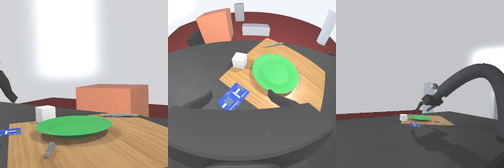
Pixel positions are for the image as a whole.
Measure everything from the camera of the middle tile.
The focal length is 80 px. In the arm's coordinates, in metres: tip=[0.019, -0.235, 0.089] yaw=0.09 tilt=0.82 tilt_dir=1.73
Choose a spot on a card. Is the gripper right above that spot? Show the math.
Card: at (233, 97)
Where the gripper would land if lowered vertically: (242, 105)
Offset right in the picture ≈ -0.027 m
Offset up in the picture ≈ 0.026 m
Picture right, in the arm's axes = (cos(yaw), sin(yaw)) = (cos(0.09), sin(0.09)) = (0.996, 0.090)
Picture up, in the arm's axes = (-sin(yaw), cos(yaw)) = (-0.090, 0.996)
Move = offset right · picture right + offset up · picture up = -0.027 · (0.996, 0.090) + 0.026 · (-0.090, 0.996) = (-0.029, 0.023) m
Goal = tip + move = (0.019, -0.235) + (-0.029, 0.023) = (-0.010, -0.212) m
Distance to move = √((-0.029)² + 0.023²) = 0.037 m
Lined up (within 0.02 m)? 0.037 ≥ 0.02, so no
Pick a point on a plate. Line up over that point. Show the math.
Plate: at (275, 73)
Where the gripper would land if lowered vertically: (242, 105)
Offset right in the picture ≈ 0.116 m
Offset up in the picture ≈ 0.101 m
Picture right, in the arm's axes = (cos(yaw), sin(yaw)) = (cos(0.09), sin(0.09)) = (0.996, 0.090)
Picture up, in the arm's axes = (-sin(yaw), cos(yaw)) = (-0.090, 0.996)
Move = offset right · picture right + offset up · picture up = 0.116 · (0.996, 0.090) + 0.101 · (-0.090, 0.996) = (0.106, 0.111) m
Goal = tip + move = (0.019, -0.235) + (0.106, 0.111) = (0.125, -0.124) m
Distance to move = √(0.106² + 0.111²) = 0.153 m
Lined up before moving (within 0.02 m)? 0.153 ≥ 0.02, so no
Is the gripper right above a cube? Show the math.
Cube: at (239, 60)
Where the gripper would land if lowered vertically: (242, 105)
Offset right in the picture ≈ -0.003 m
Offset up in the picture ≈ 0.132 m
Picture right, in the arm's axes = (cos(yaw), sin(yaw)) = (cos(0.09), sin(0.09)) = (0.996, 0.090)
Picture up, in the arm's axes = (-sin(yaw), cos(yaw)) = (-0.090, 0.996)
Move = offset right · picture right + offset up · picture up = -0.003 · (0.996, 0.090) + 0.132 · (-0.090, 0.996) = (-0.015, 0.131) m
Goal = tip + move = (0.019, -0.235) + (-0.015, 0.131) = (0.004, -0.104) m
Distance to move = √((-0.015)² + 0.131²) = 0.132 m
Lined up (within 0.02 m)? 0.132 ≥ 0.02, so no
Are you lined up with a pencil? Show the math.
Pencil: at (274, 44)
Where the gripper would land if lowered vertically: (242, 105)
Offset right in the picture ≈ 0.159 m
Offset up in the picture ≈ 0.268 m
Picture right, in the arm's axes = (cos(yaw), sin(yaw)) = (cos(0.09), sin(0.09)) = (0.996, 0.090)
Picture up, in the arm's axes = (-sin(yaw), cos(yaw)) = (-0.090, 0.996)
Move = offset right · picture right + offset up · picture up = 0.159 · (0.996, 0.090) + 0.268 · (-0.090, 0.996) = (0.134, 0.281) m
Goal = tip + move = (0.019, -0.235) + (0.134, 0.281) = (0.153, 0.046) m
Distance to move = √(0.134² + 0.281²) = 0.311 m
Lined up (within 0.02 m)? 0.311 ≥ 0.02, so no
